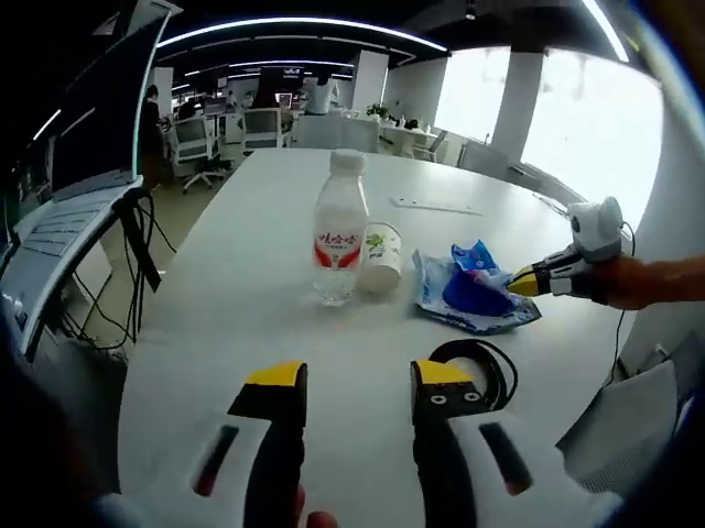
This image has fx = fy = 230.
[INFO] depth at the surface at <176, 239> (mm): 1499
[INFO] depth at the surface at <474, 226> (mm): 541
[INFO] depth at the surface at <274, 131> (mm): 2096
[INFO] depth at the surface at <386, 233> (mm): 313
